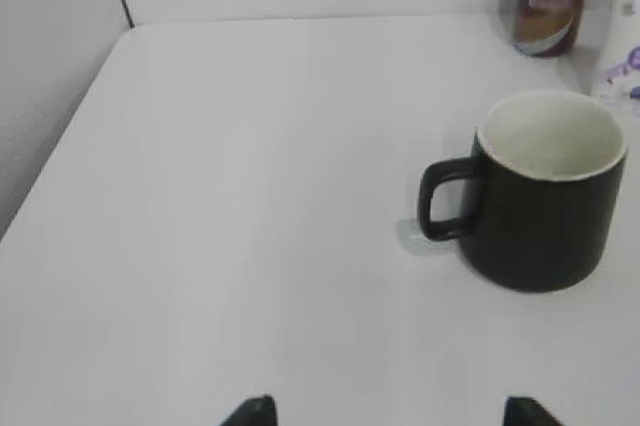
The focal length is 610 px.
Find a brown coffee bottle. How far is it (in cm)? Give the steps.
Position in the image: (545, 23)
Opposite edges: (514, 28), (578, 28)
Size in pixels = 578 - 514 = 64 px
Actual size ≈ 5.2 cm
Distance = focal length · actual size / size in pixels = 610 · 5.2 / 64 = 49.6 cm
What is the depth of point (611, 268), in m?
0.373
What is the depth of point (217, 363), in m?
0.336
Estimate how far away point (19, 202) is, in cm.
47.2
